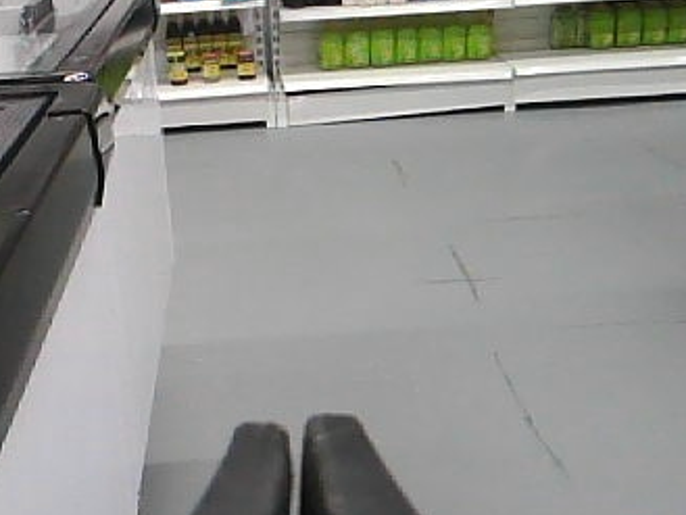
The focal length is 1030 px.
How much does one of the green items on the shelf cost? Can't tell from the photo
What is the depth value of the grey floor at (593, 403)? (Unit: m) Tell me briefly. Approximately 2.0 meters.
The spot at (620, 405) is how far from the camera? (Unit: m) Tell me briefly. About 2.0 meters.
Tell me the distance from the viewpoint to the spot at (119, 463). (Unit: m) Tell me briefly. Depth: 1.0 meters.
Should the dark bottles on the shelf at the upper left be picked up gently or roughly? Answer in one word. Gently
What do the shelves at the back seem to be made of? White painted metal
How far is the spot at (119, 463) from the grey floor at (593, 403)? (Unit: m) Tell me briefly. That's roughly 1.2 meters.
